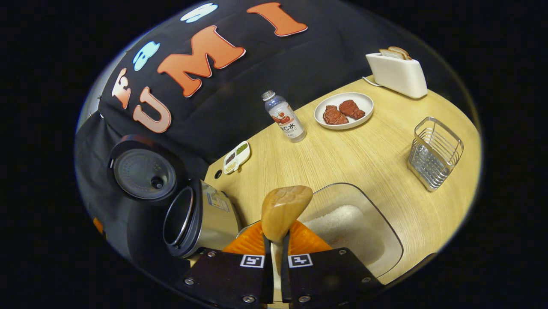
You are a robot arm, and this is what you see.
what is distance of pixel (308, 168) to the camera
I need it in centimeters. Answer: 34.1 cm
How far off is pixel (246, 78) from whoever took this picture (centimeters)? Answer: 49.2 cm
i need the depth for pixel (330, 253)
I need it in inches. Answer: 2.4 in
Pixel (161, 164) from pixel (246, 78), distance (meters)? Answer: 0.497 m
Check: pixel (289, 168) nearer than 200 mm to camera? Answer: No
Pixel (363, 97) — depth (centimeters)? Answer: 35.0 cm
